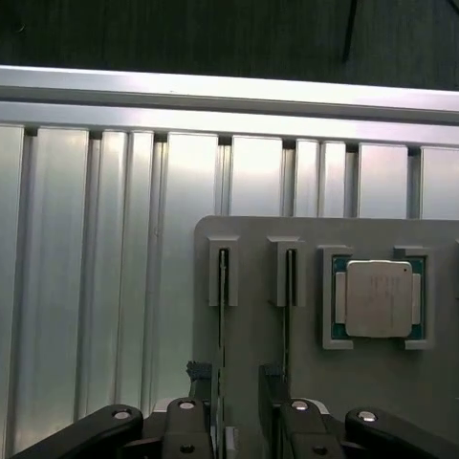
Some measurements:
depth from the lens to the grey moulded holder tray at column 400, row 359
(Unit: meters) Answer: 0.222 meters.
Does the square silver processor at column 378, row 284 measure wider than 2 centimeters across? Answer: yes
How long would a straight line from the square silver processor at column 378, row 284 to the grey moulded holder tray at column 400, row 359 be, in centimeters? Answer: 5.1 centimeters
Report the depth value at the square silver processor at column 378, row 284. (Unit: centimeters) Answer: Approximately 21.1 centimeters.
